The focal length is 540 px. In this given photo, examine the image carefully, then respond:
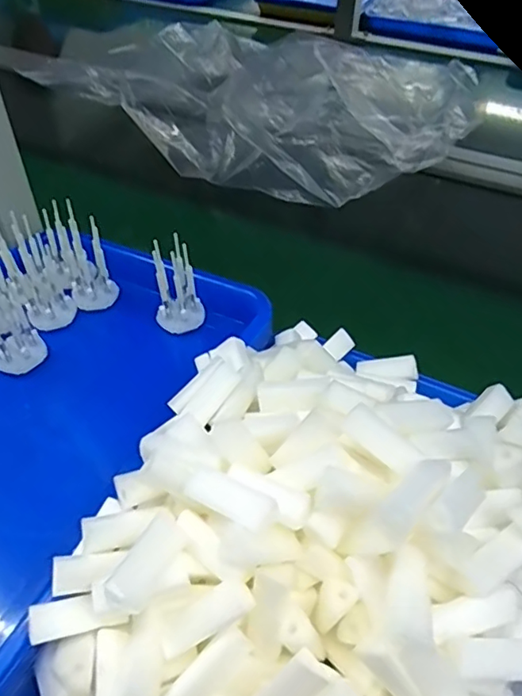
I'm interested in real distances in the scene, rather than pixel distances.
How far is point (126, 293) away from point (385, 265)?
464 millimetres

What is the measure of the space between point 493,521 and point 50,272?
396mm

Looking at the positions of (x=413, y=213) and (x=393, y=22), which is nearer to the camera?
(x=413, y=213)

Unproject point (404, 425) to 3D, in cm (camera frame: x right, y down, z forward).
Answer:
(8.1, 4.3, 30.5)

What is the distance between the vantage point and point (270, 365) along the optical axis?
370 mm

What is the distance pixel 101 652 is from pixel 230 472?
101 mm

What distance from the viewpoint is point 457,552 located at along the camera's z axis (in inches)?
10.15

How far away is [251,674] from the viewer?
0.259m

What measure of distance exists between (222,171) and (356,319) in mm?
302

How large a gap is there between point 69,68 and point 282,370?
68.2cm

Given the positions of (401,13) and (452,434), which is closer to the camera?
(452,434)

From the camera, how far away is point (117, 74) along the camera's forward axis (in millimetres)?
814

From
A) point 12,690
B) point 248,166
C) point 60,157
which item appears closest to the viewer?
point 12,690

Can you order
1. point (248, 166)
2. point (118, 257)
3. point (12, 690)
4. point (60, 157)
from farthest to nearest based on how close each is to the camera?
point (60, 157), point (248, 166), point (118, 257), point (12, 690)

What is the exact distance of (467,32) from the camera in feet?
3.896

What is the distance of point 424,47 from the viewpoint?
1.202m

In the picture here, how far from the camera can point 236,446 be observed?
30.3cm

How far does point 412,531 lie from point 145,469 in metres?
0.137

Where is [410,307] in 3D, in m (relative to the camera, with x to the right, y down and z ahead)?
(0.230, -0.063, 0.835)

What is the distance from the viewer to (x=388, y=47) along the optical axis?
3.929ft

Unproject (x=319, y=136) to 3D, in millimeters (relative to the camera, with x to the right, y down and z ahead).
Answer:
(84, -306, 787)

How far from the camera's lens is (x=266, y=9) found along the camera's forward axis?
130.8 cm

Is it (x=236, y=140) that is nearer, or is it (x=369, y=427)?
(x=369, y=427)
